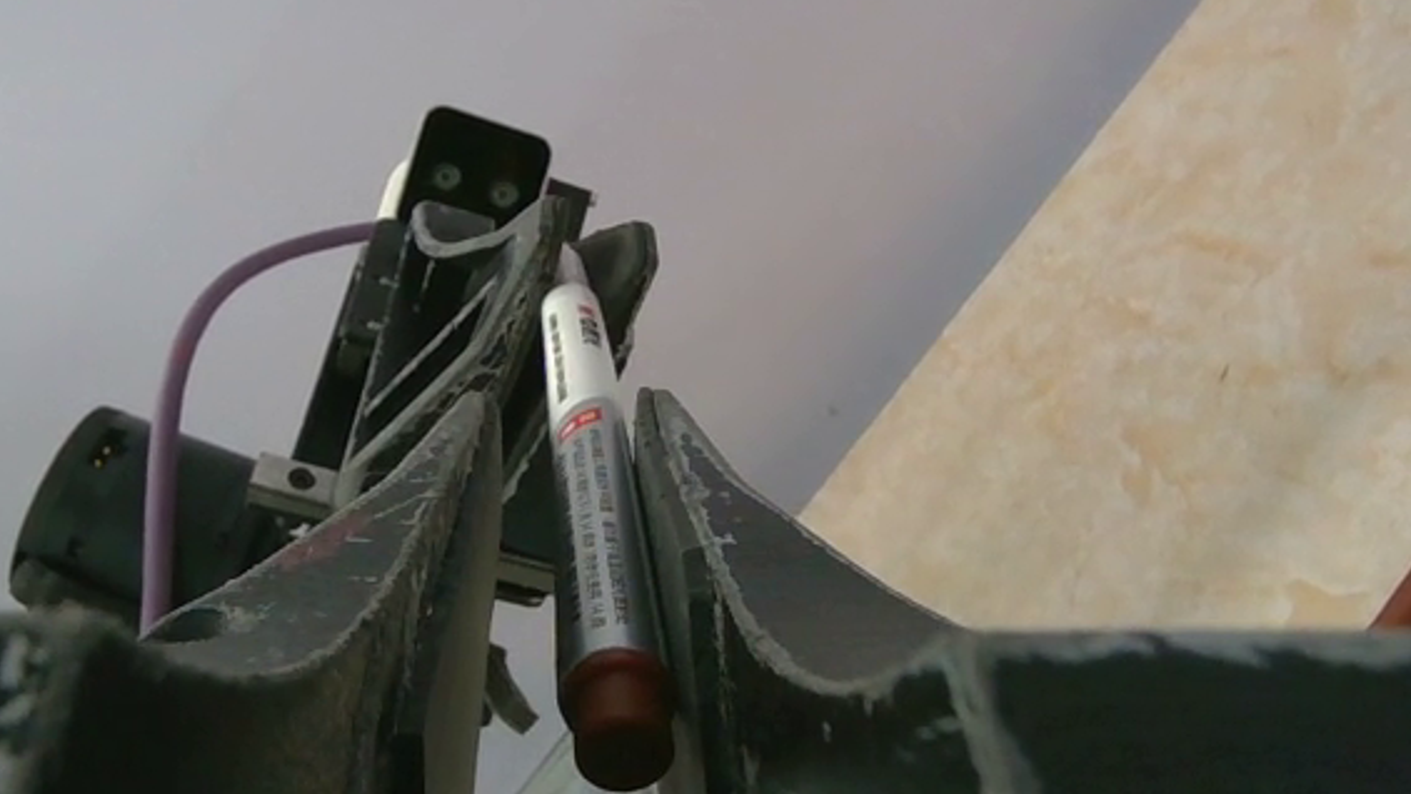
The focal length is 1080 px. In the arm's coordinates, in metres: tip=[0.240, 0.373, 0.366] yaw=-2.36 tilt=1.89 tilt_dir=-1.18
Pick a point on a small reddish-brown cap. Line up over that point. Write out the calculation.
Small reddish-brown cap: at (615, 685)
Going straight down, the gripper lands at: (568, 415)
Gap right in the picture ≈ 0.005 m
Gap up in the picture ≈ -0.054 m
Picture right, in the arm's axes = (cos(yaw), sin(yaw)) = (cos(-2.36), sin(-2.36)) = (-0.710, -0.704)
Picture up, in the arm's axes = (-sin(yaw), cos(yaw)) = (0.704, -0.710)
Move = gap right × picture right + gap up × picture up = 0.005 × (-0.710, -0.704) + (-0.054) × (0.704, -0.710) = (-0.042, 0.035) m
Target = tip + move = (0.240, 0.373) + (-0.042, 0.035) = (0.198, 0.408) m
Distance to move = √((-0.042)² + 0.035²) = 0.055 m
Lined up to begin with (within 0.02 m)? 0.055 ≥ 0.02, so no
